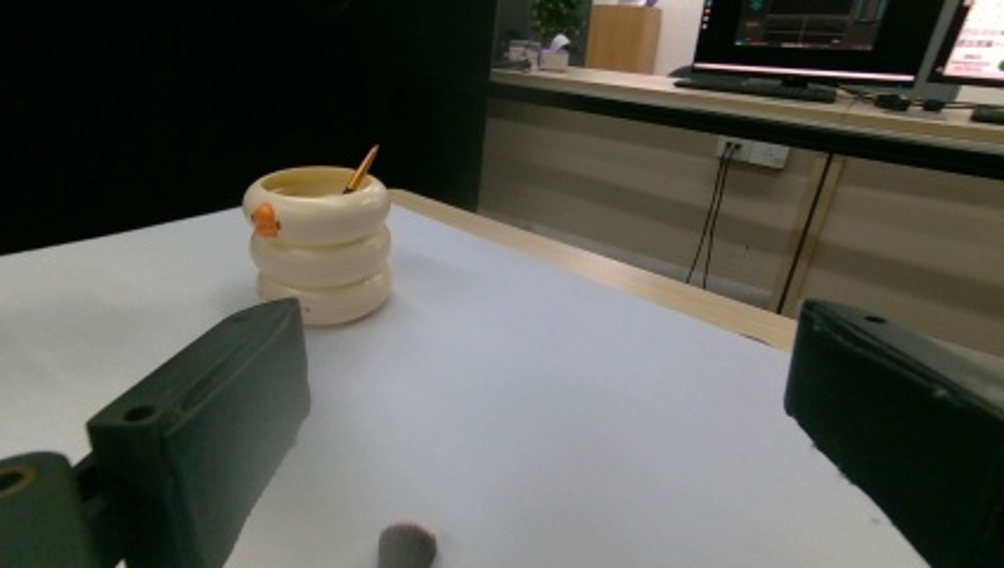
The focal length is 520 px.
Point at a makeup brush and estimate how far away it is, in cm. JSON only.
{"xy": [398, 538], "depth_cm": 21.2}
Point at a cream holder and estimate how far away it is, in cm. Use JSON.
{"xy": [323, 235], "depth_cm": 34.2}
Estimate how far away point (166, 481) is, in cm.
5.7
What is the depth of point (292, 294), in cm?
36.5
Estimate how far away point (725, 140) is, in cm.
134.2
